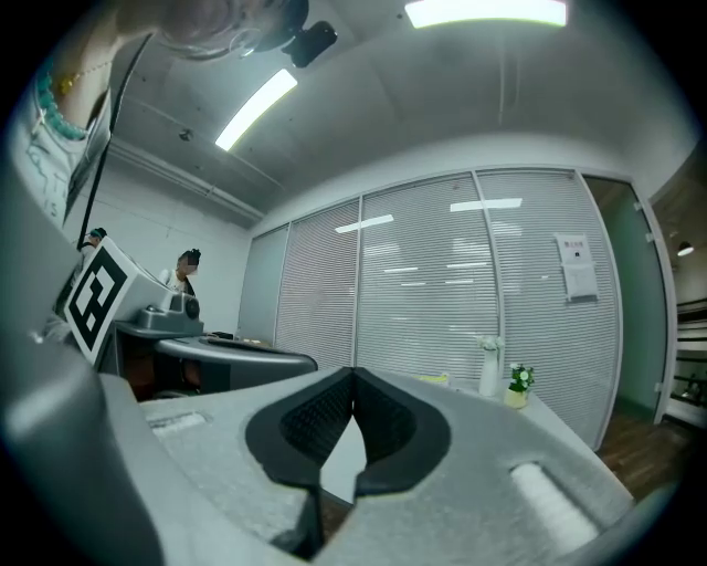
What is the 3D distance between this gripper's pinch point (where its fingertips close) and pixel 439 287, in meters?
1.286

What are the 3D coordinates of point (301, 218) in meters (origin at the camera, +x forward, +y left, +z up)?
(2.211, 0.765, 0.900)

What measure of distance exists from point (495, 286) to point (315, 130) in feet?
10.188

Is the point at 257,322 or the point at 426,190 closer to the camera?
the point at 426,190

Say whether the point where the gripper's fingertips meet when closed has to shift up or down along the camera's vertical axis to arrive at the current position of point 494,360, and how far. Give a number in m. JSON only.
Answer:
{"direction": "down", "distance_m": 0.355}

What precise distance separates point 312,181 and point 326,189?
0.446 m

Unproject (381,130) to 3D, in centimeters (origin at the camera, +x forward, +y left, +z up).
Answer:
(188.0, -37.2, 214.5)

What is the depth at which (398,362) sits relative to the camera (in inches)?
48.69

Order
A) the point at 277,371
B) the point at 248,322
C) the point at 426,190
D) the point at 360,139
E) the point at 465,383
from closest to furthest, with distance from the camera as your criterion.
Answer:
the point at 277,371 → the point at 465,383 → the point at 426,190 → the point at 360,139 → the point at 248,322

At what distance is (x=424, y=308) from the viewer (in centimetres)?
123.4

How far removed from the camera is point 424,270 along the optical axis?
1.298m

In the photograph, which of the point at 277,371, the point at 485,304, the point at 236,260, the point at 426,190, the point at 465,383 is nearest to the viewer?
the point at 277,371

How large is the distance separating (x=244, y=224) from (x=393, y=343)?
3.378m

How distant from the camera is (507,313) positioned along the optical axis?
0.928 m

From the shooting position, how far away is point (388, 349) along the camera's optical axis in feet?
4.254

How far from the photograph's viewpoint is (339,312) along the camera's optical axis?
1.584 metres

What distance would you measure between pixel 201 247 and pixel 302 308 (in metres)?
2.172

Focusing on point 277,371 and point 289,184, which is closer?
point 277,371

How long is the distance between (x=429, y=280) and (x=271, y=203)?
10.026 ft

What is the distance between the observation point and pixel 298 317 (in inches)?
71.76

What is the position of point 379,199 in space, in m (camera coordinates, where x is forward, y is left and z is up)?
(1.663, -0.256, 0.879)

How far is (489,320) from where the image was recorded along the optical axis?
98.7 centimetres

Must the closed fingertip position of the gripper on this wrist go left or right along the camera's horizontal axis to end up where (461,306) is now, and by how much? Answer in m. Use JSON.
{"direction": "right", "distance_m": 0.787}

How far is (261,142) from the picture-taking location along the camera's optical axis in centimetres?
212.9

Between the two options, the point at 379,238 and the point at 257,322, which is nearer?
the point at 379,238

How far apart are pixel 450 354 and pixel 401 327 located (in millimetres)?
420

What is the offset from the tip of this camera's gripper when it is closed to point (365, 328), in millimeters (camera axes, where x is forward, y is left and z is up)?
(1327, -92, -357)
